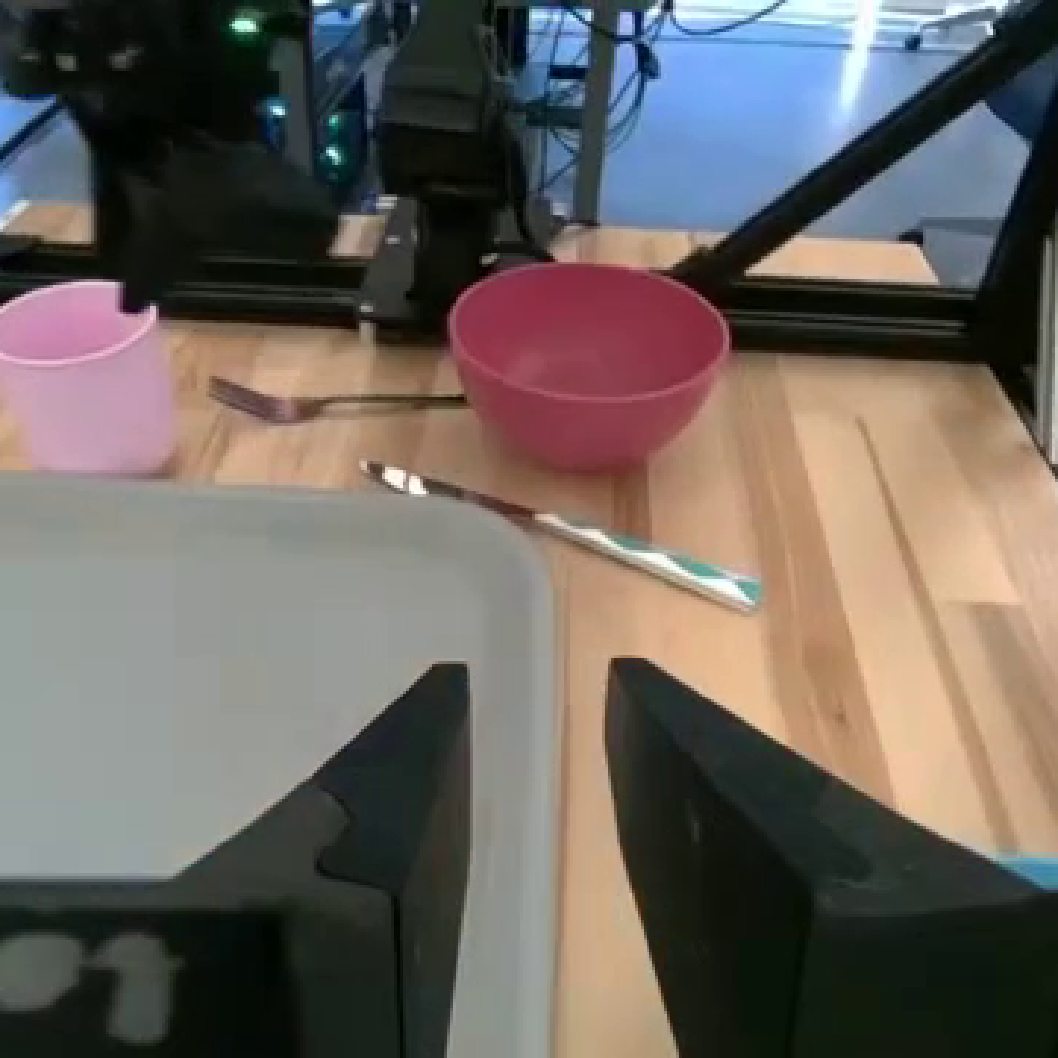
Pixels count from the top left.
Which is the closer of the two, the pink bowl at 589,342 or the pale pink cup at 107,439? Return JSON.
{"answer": "pale pink cup"}
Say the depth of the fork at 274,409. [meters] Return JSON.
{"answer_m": 0.588}
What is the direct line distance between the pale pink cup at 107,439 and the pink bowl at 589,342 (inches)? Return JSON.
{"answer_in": 11.5}
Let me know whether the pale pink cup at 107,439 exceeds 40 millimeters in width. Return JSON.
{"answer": true}
